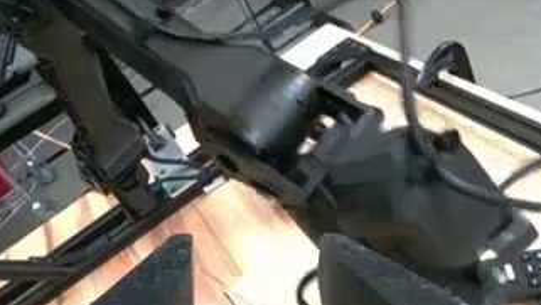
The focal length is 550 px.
Input: Is the surface at 295,169 at less than 700 mm from the camera?
(A) No (B) Yes
Output: (B) Yes
Input: Tell me how far into the scene the surface at 32,211 sits, measured from the camera.
(A) 4394 mm (B) 703 mm (C) 1295 mm (D) 2386 mm
Output: (D) 2386 mm
Input: For this image, determine the depth of the surface at 211,282.
(A) 6109 mm (B) 617 mm (C) 2845 mm (D) 1325 mm
Output: (B) 617 mm
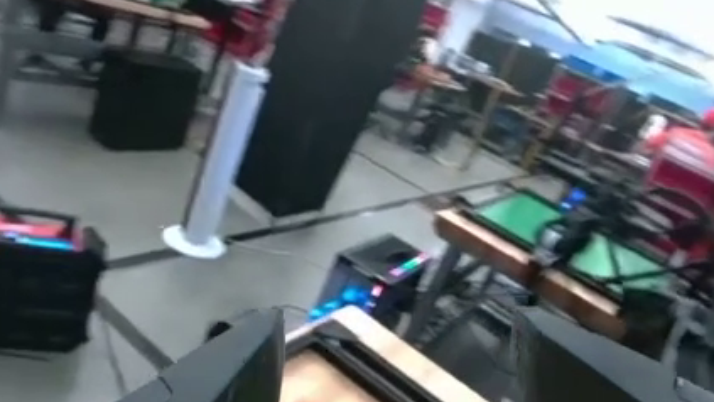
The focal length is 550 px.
Input: Is the surface at 17,375 at less than 700 mm from the camera?
(A) Yes (B) No
Output: (B) No
Input: Tell me how far into the scene the surface at 64,7 sits, measured from the camera.
(A) 6369 mm (B) 3692 mm
Output: (B) 3692 mm
Input: For this image, determine the depth of the surface at 451,321.
(A) 2602 mm (B) 880 mm (C) 1263 mm (D) 1813 mm
Output: (A) 2602 mm
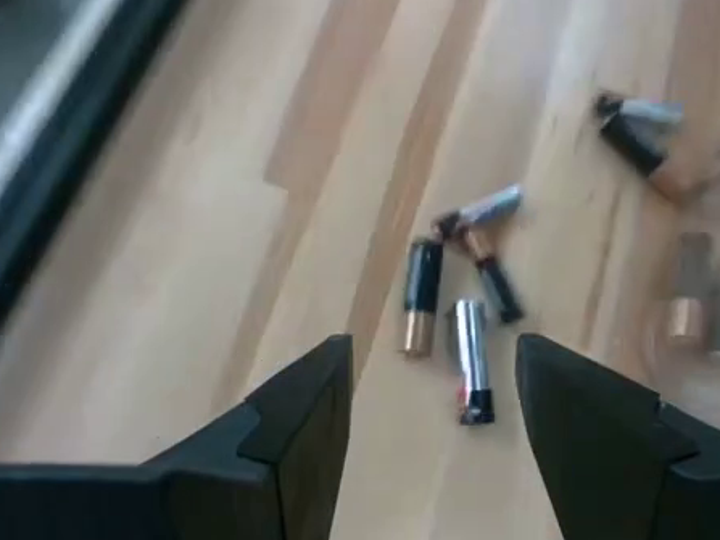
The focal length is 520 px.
Input: Is the surface at 493,199 at less than 500 mm from the camera?
(A) Yes (B) No
Output: (A) Yes
Input: Tell me how far into the scene the surface at 651,31 sits, measured from the camera.
(A) 2249 mm (B) 556 mm (C) 276 mm (D) 1118 mm
Output: (C) 276 mm
Input: For this image, determine the depth of the surface at 53,460.
(A) 114 mm (B) 206 mm
Output: (B) 206 mm
